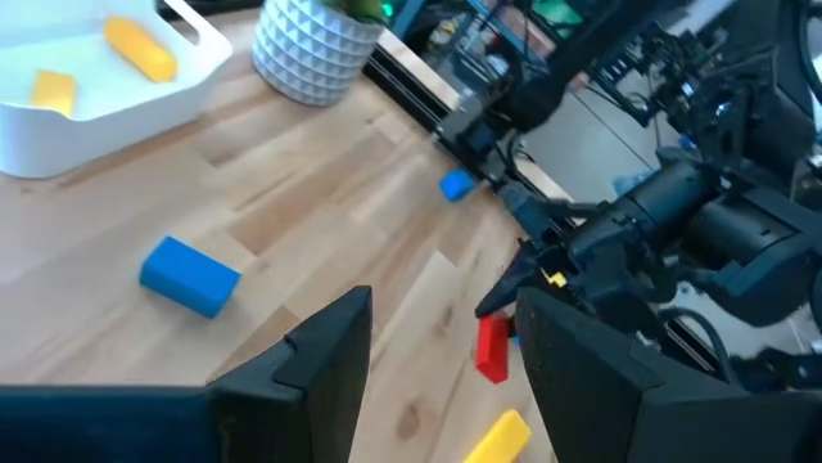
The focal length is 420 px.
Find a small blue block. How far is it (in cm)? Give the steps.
Pixel: (181, 274)
Opposite edges: (149, 257), (229, 297)
Apparent span = sqrt((229 - 149)^2 + (297 - 257)^2) = 89 px
Actual span: about 6.2 cm
Depth = focal length * actual span / apparent span = 420 * 6.2 / 89 = 29.3 cm
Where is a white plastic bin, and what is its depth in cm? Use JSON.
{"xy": [130, 108], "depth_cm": 32.6}
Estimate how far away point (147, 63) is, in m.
0.405
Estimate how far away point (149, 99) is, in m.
0.337
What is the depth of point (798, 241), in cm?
26.7
